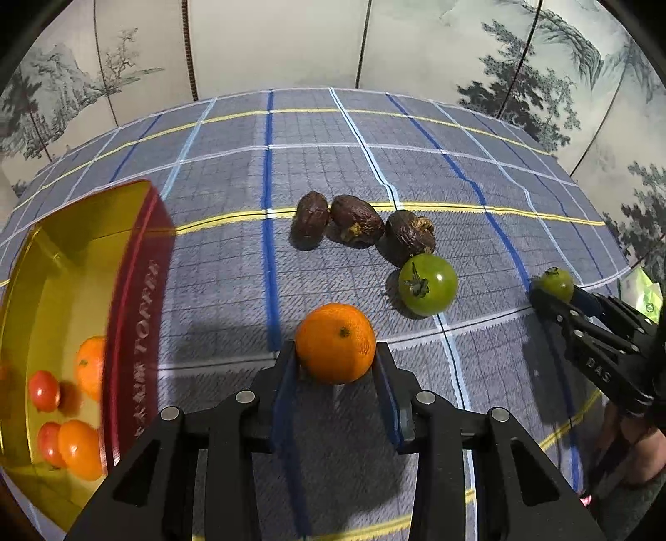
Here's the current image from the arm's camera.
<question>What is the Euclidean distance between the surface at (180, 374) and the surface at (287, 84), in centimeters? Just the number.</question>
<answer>78.9</answer>
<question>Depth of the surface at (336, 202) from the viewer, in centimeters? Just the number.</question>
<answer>15.8</answer>
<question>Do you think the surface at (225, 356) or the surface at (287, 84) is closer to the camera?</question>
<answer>surface at (225, 356)</answer>
